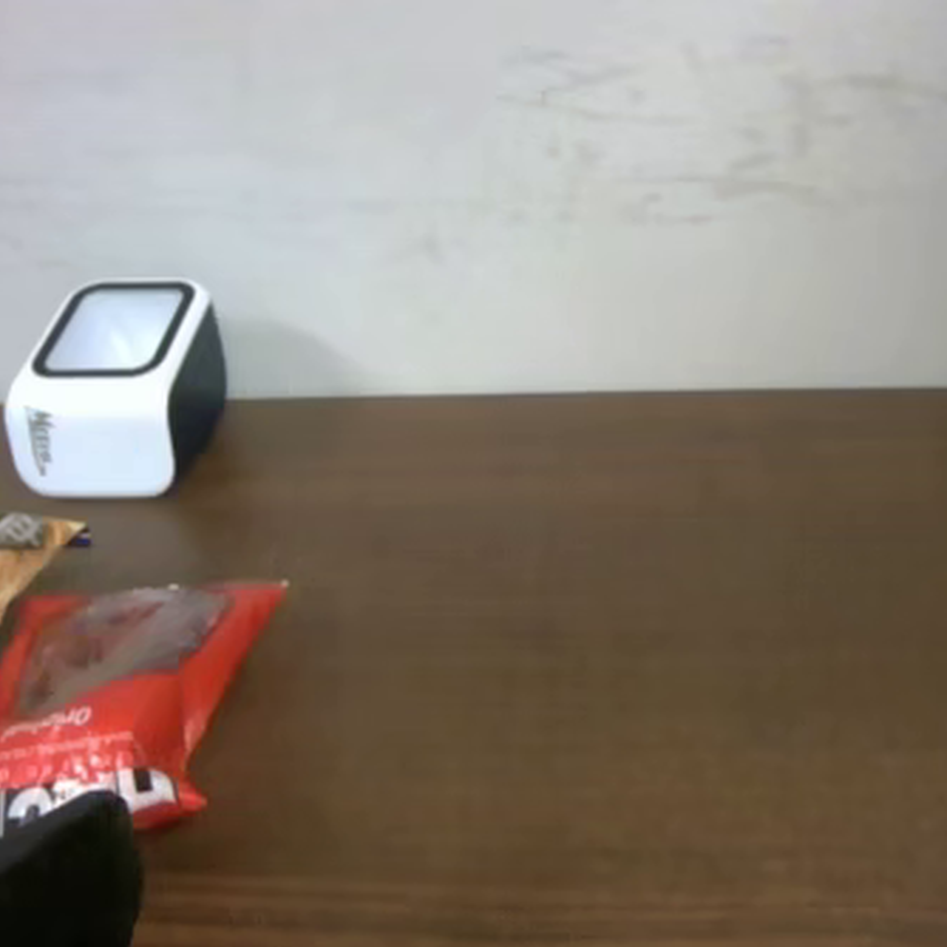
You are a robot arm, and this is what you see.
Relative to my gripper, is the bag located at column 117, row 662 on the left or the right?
left
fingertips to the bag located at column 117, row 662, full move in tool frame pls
left by 6.8 inches, down by 4.8 inches and forward by 8.3 inches
